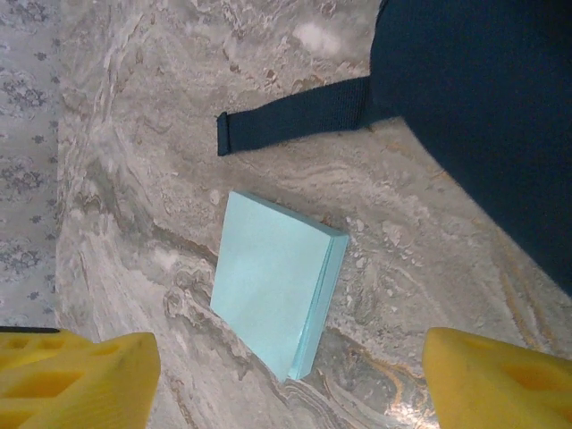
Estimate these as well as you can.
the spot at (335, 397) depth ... 7 in.
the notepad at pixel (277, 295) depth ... 7 in.
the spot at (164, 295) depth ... 11 in.
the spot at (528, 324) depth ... 5 in.
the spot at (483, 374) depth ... 3 in.
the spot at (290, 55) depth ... 7 in.
